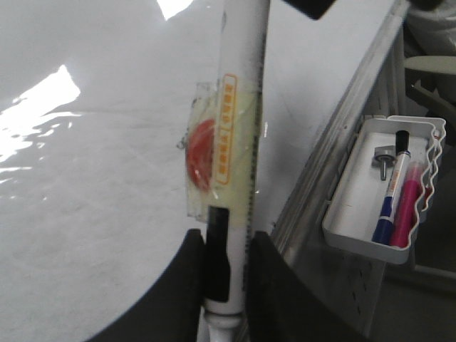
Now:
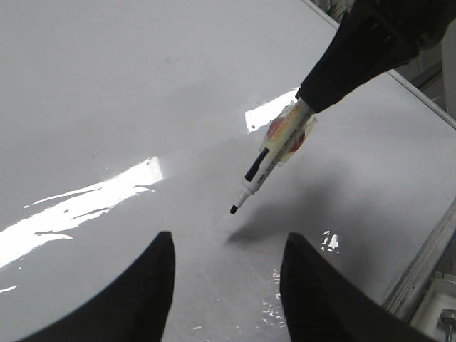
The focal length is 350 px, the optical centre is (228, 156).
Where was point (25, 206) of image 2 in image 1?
out of view
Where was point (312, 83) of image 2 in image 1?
moved
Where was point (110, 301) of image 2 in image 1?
on the gripper
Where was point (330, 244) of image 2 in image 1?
hidden
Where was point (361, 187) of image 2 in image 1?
[274, 21]
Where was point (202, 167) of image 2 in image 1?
[29, 21]
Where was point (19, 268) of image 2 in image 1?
out of view
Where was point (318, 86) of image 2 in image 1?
moved
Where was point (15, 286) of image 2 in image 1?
out of view
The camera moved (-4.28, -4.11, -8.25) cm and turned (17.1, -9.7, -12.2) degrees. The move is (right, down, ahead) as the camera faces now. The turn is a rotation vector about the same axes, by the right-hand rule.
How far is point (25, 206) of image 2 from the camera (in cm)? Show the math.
Match in image 1: out of view, so can't triangulate
Depth by eye ≈ 24.6 cm
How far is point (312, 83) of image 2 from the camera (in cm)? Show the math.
Match in image 1: it moved, so can't triangulate
Depth by eye ≈ 24.5 cm
